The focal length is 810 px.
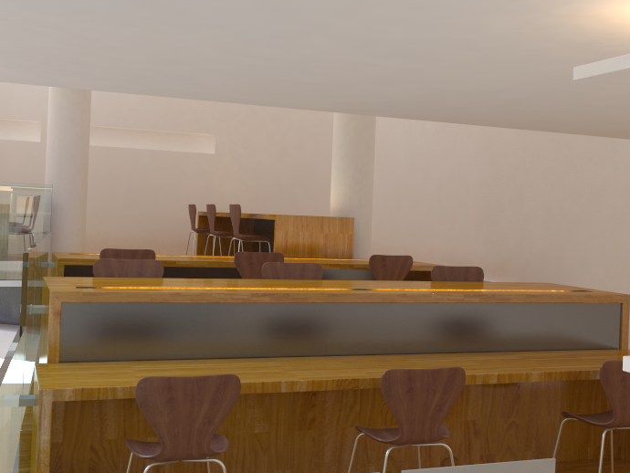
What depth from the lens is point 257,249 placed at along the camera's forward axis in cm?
1021

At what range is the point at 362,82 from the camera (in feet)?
5.03

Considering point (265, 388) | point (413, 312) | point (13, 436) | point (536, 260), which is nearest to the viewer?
point (13, 436)

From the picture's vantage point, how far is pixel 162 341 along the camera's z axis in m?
3.74

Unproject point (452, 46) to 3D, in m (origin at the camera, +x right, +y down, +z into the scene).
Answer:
(0.20, -0.28, 1.18)

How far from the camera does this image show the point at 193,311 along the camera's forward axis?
149 inches

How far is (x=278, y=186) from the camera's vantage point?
11.1 m

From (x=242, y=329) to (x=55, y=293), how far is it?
87 centimetres

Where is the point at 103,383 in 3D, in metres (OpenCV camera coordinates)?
(-0.82, 0.57, 3.18)

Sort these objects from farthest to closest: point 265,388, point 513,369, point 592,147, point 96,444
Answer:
point 592,147 > point 513,369 > point 96,444 > point 265,388

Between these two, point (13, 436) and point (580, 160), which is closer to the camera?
point (13, 436)

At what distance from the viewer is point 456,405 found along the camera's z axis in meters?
4.25

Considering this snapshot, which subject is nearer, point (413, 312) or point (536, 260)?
point (413, 312)

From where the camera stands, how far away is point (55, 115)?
324 inches

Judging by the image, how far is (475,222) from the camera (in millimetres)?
8843

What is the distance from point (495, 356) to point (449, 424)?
16.7 inches

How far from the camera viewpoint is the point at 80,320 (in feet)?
11.8

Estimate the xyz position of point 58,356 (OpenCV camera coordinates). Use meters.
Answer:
(-1.12, 0.53, 3.57)

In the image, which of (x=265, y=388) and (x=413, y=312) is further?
(x=413, y=312)

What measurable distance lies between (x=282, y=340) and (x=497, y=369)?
103cm

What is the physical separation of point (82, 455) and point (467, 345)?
201cm

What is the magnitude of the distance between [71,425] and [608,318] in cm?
297

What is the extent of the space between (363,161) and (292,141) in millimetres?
3280
